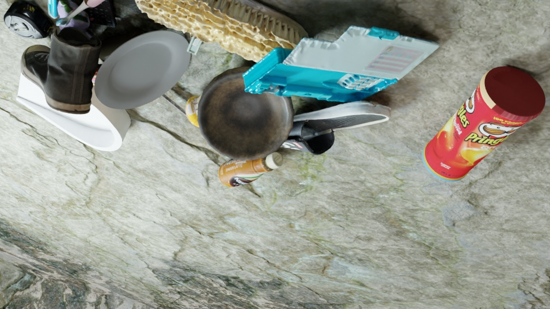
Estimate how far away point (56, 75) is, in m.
0.861
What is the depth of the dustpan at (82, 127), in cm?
115.7
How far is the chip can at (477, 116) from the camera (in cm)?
81.1
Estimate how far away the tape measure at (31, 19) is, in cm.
94.4
